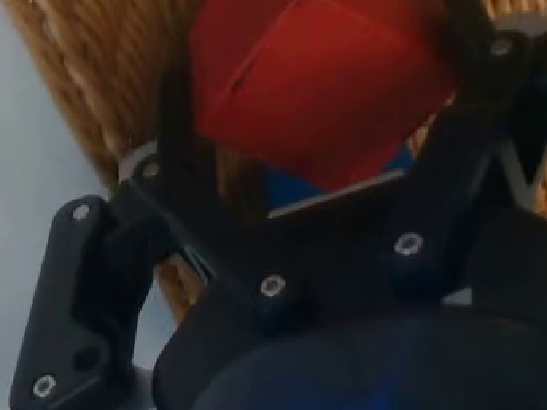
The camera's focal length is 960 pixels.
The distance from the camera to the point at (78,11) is 24.1 centimetres.
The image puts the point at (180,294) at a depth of 31.5 centimetres.
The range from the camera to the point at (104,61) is 25.3 centimetres.
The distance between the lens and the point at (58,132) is 33.9 centimetres.
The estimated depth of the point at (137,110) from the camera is 27.2 centimetres.
